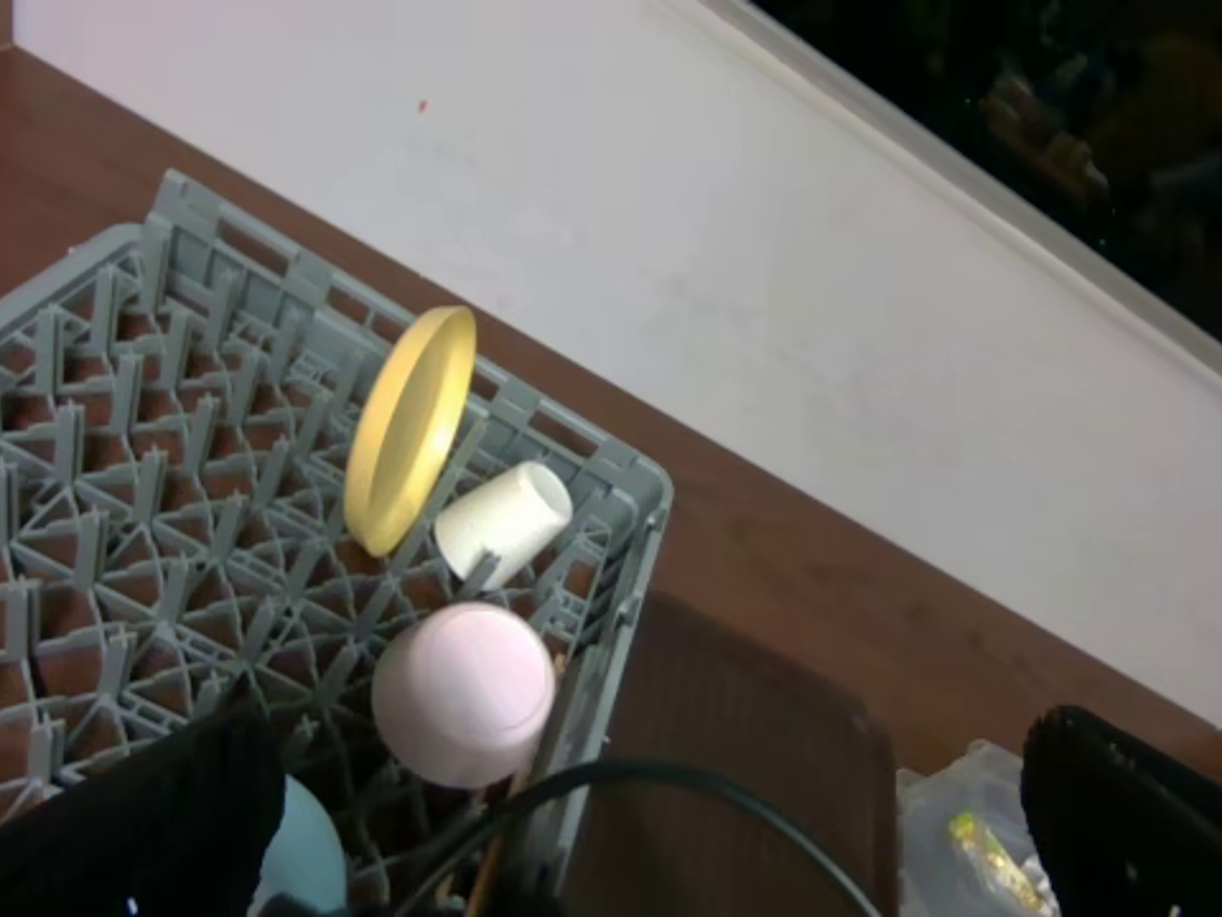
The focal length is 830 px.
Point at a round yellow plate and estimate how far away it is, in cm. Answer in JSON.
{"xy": [421, 385], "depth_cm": 55.7}
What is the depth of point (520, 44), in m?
0.68
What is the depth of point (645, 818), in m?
0.62
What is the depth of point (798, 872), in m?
0.66
